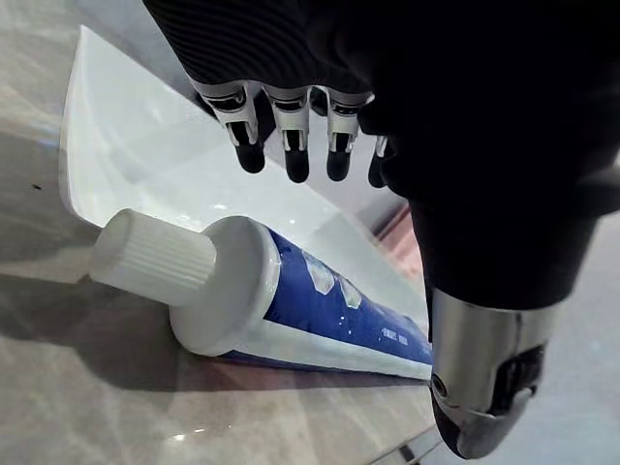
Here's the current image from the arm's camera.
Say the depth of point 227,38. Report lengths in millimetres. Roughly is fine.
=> 75
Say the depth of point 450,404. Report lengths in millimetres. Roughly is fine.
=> 93
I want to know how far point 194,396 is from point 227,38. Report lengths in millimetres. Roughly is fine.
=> 107
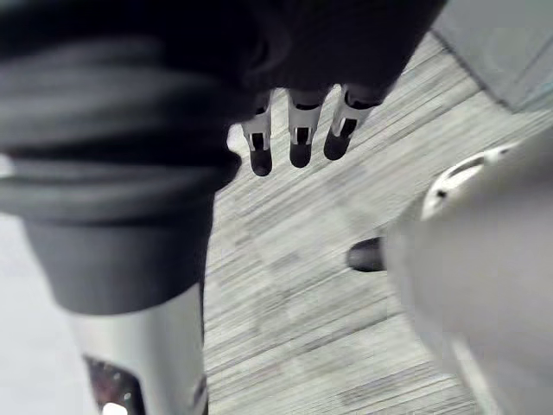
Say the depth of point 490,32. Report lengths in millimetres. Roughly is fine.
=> 418
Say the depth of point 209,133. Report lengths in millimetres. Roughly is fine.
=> 58
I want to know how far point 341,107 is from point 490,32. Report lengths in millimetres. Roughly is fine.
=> 504
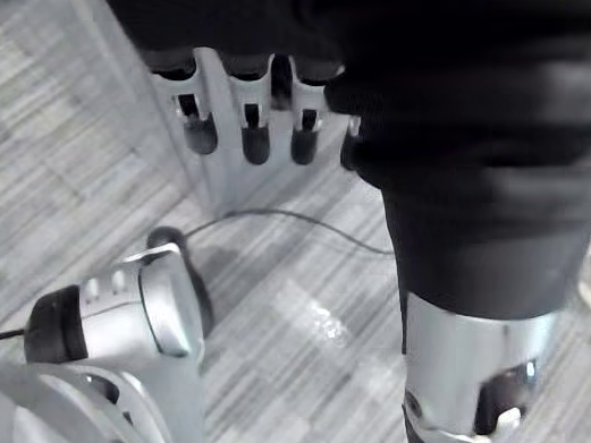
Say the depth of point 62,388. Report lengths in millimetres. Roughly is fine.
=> 148
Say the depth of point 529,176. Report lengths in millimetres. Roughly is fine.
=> 71
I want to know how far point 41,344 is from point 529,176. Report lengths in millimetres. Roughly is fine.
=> 284
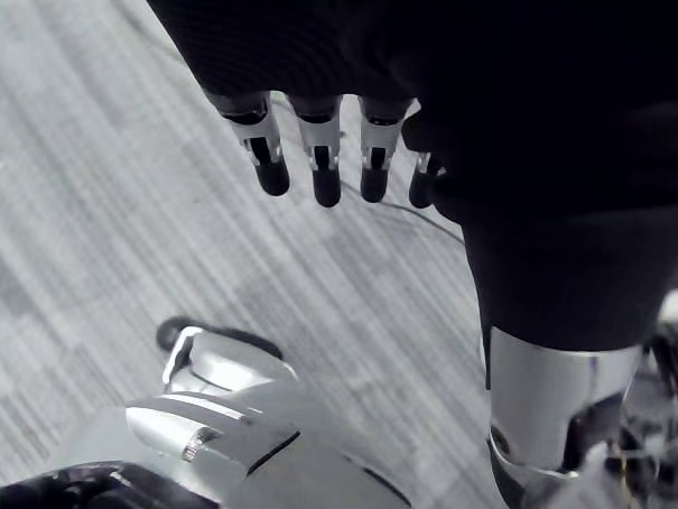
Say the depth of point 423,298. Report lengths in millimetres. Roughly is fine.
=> 652
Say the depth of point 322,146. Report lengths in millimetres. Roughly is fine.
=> 157
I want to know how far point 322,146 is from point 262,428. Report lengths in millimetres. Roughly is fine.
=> 169
